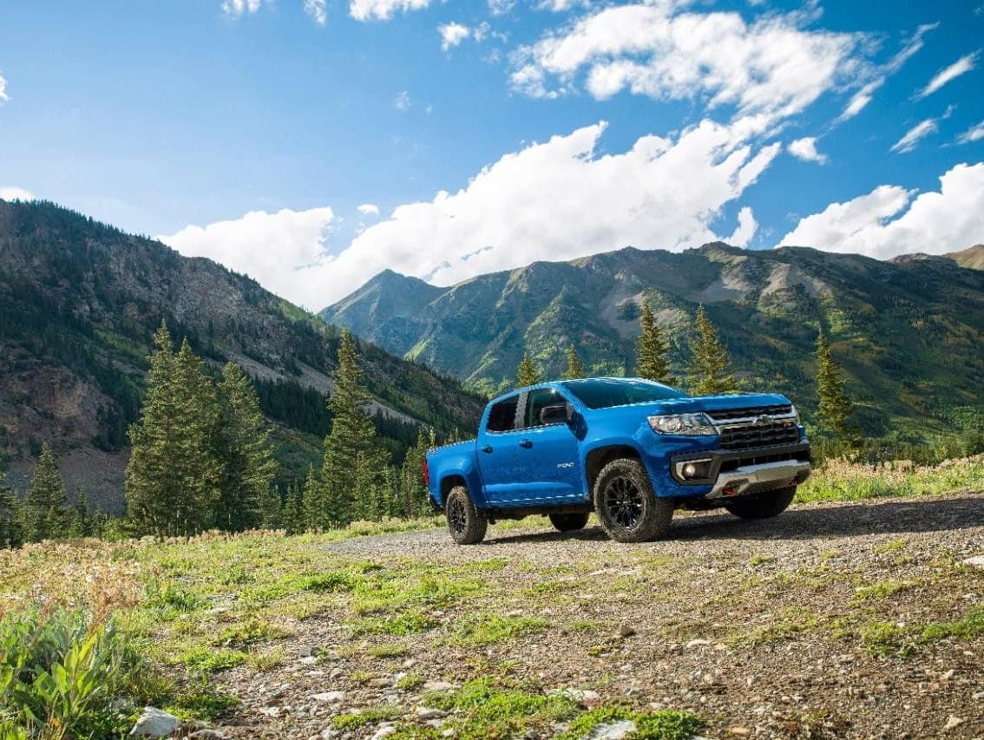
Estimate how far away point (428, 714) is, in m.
3.916
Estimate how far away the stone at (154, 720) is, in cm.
377.0
